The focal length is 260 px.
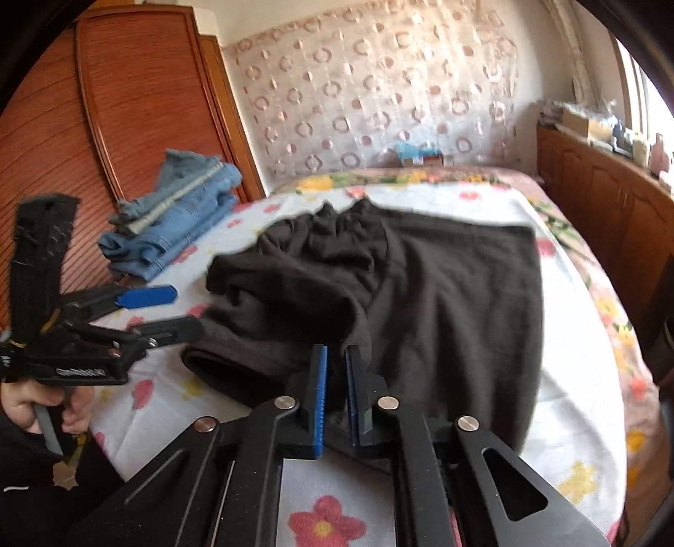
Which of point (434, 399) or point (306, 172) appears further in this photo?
point (306, 172)

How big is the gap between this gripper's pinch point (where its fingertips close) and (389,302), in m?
0.068

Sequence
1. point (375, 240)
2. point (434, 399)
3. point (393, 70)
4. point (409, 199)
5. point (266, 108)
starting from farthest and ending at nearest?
point (266, 108)
point (393, 70)
point (409, 199)
point (375, 240)
point (434, 399)

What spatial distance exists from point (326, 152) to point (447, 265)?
2064mm

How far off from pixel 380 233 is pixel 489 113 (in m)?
1.943

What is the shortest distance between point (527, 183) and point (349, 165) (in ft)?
4.514

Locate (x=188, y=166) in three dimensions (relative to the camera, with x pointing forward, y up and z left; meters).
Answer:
(0.389, 0.222, 0.256)

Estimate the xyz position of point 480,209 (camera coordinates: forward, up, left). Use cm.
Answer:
(25.9, 9.3, -16.6)

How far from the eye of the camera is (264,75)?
1585 mm

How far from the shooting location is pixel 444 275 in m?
0.182

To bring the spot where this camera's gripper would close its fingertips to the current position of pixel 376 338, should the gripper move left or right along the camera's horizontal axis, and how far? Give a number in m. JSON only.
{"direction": "right", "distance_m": 0.025}

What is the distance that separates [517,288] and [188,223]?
441mm

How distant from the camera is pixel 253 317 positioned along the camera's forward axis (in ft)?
0.575

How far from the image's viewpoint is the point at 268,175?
2.206m

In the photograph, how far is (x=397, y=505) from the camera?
44mm

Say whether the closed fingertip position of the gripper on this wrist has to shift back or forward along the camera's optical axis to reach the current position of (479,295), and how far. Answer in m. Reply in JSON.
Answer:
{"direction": "forward", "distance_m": 0.031}

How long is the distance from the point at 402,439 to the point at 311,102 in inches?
87.14

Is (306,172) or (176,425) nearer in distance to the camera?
(176,425)

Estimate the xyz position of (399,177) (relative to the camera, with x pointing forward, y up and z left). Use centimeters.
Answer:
(119.4, 55.3, -32.5)

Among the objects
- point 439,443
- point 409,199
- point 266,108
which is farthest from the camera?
point 266,108

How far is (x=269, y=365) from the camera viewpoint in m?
0.140

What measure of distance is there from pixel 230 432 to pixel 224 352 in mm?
84

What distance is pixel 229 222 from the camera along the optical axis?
16.04 inches

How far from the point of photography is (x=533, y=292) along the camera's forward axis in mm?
147

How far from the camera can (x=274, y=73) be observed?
1557mm

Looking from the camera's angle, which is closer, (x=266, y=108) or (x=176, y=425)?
(x=176, y=425)

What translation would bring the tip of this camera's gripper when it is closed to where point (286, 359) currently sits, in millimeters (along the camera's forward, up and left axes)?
(18, -2, 28)
